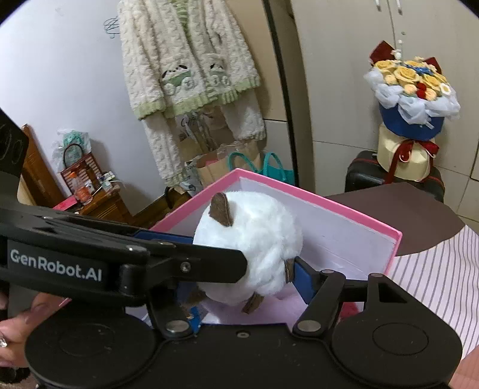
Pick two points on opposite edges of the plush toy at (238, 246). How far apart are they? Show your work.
Actual span: about 6.0 cm
Endpoints: (196, 230), (292, 268)
Span in the image = sqrt((292 - 196)^2 + (268 - 230)^2) = 103 px
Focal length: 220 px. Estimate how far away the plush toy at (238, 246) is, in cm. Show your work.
Distance from the camera = focal length * actual span / span in the image = 220 * 6.0 / 103 = 12.8 cm
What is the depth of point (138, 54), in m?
0.580
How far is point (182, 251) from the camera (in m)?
0.095
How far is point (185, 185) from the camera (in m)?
1.271
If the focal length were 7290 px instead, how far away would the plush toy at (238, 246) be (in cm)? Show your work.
Distance from the camera = focal length * actual span / span in the image = 7290 * 6.0 / 103 = 424.7 cm
